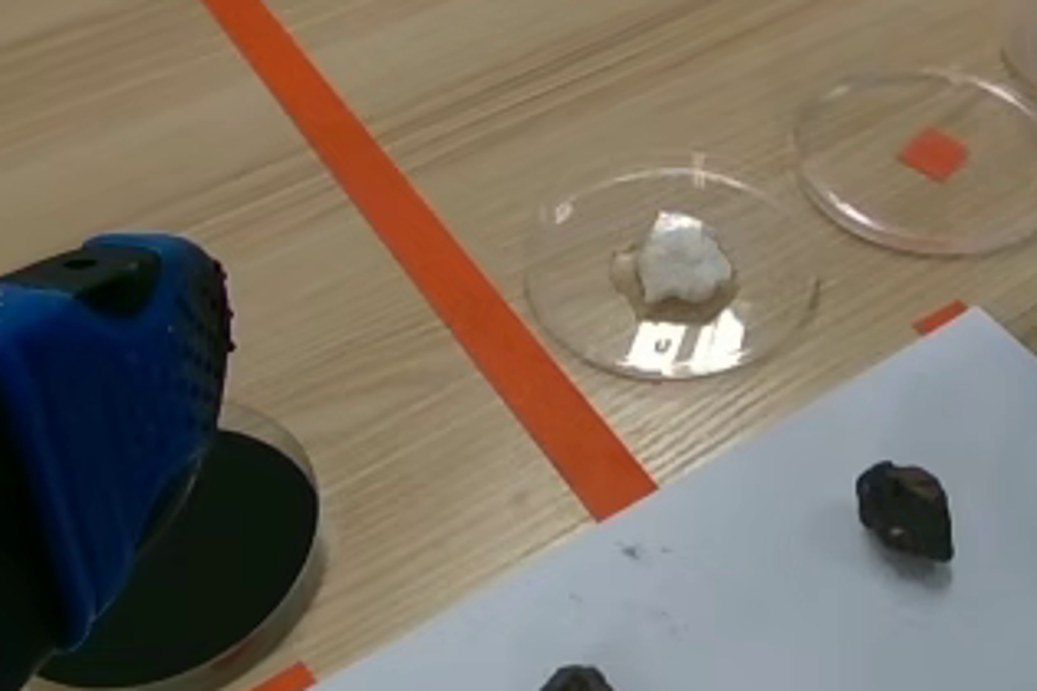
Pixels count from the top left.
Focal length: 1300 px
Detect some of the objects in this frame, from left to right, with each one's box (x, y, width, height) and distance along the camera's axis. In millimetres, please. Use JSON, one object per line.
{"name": "clear glass dish", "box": [523, 158, 297, 224], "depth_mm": 406}
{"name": "white rock", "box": [635, 214, 99, 92], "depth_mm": 392}
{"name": "dark rock", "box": [856, 461, 99, 102], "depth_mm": 325}

